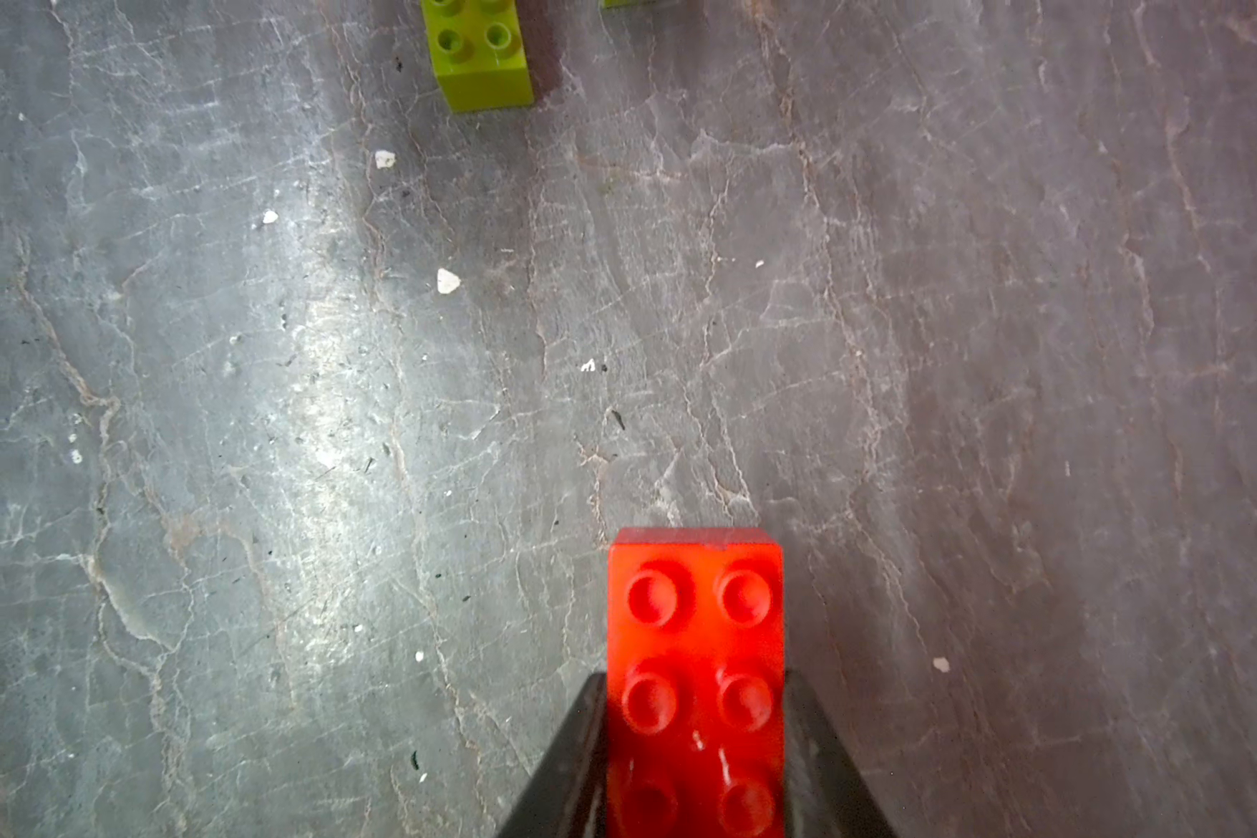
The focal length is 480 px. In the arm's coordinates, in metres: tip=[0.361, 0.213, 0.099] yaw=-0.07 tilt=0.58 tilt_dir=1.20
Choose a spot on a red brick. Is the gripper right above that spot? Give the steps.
Red brick: at (695, 670)
Going straight down, the gripper lands at: (683, 695)
Gap right in the picture ≈ -0.001 m
Gap up in the picture ≈ 0.009 m
Picture right, in the arm's axes = (cos(yaw), sin(yaw)) = (cos(-0.07), sin(-0.07)) = (0.998, -0.070)
Picture up, in the arm's axes = (-sin(yaw), cos(yaw)) = (0.070, 0.998)
Move = gap right × picture right + gap up × picture up = -0.001 × (0.998, -0.070) + 0.009 × (0.070, 0.998) = (0.000, 0.009) m
New position = tip + move = (0.361, 0.213) + (0.000, 0.009) = (0.361, 0.222) m
Distance to move = √(0.000² + 0.009²) = 0.009 m
Lined up (within 0.02 m)? 0.009 < 0.02, so yes
